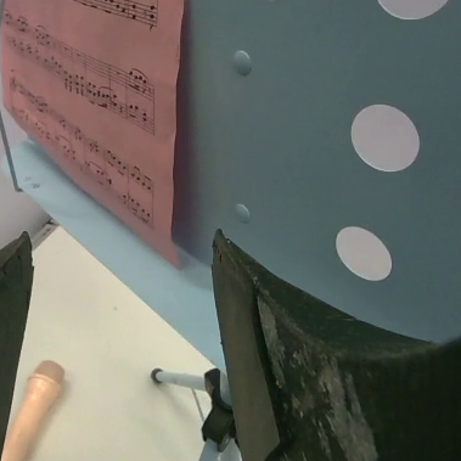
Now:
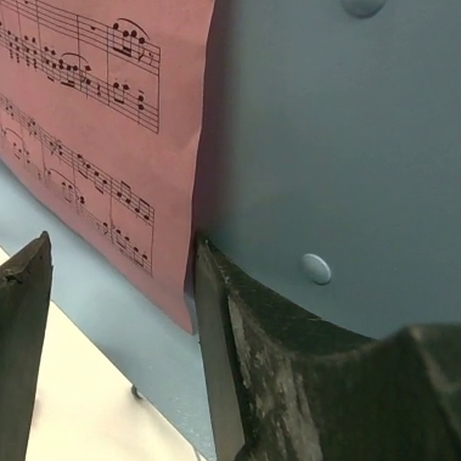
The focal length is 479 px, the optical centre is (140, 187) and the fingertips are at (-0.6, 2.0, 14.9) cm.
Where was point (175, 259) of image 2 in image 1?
[165, 214]
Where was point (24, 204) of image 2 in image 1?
[68, 189]
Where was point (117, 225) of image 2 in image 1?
[131, 196]
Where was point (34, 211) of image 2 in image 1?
[75, 193]
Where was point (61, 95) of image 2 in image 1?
[98, 112]
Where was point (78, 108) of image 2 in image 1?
[108, 121]
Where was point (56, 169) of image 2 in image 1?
[93, 162]
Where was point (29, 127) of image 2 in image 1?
[76, 134]
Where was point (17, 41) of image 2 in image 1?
[71, 78]
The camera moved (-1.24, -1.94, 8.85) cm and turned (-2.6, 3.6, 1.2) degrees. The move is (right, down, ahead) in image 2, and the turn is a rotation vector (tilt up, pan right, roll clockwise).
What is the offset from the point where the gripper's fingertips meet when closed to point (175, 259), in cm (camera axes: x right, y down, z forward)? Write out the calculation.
Match in image 1: (165, 214)
Lens distortion: small
Corrected for the turn = (165, 214) rotated by (2.6, -3.6, -1.2) degrees = (135, 192)
Parallax in y = 192 − 259 = -67 px
Pixels from centre = 192 − 187 = 5 px
Depth = (focal length × move down − pixels from centre × move ahead) / parallax = (479 × (-1.94) − 5 × 8.85) / (-67) = (-929.26 − 44.25) / (-67) = -973.51 / (-67) = 14.5 cm
Right of the camera = (x − centre x) × depth / focal length = (175 − 140) × 14.5 / 479 = 1.1 cm
Down from the camera = (y − centre y) × depth / focal length = (259 − 187) × 14.5 / 479 = 2.2 cm
From the fingertips = (right, down, depth) − fingertips = (1.1, 2.2, 14.5) − (-0.6, 2.0, 14.9) = (1.7, 0.2, -0.4) cm
Between the fingers? yes
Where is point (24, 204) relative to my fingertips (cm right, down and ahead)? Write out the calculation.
Match in image 1: (68, 189)
Lens distortion: small
Corrected for the turn = (68, 189) rotated by (2.6, -3.6, -1.2) degrees = (37, 169)
Parallax in y = 169 − 204 = -35 px
Pixels from centre = 169 − 187 = -18 px
Depth = (focal length × move down − pixels from centre × move ahead) / parallax = (479 × (-1.94) − (-18) × 8.85) / (-35) = (-929.26 − (-159.3)) / (-35) = -769.96 / (-35) = 22.0 cm
Right of the camera = (x − centre x) × depth / focal length = (24 − 140) × 22.0 / 479 = -5.3 cm
Down from the camera = (y − centre y) × depth / focal length = (204 − 187) × 22.0 / 479 = 0.8 cm
From the fingertips = (right, down, depth) − fingertips = (-5.3, 0.8, 22.0) − (-0.6, 2.0, 14.9) = (-4.7, -1.2, 7.1) cm
Between the fingers? no
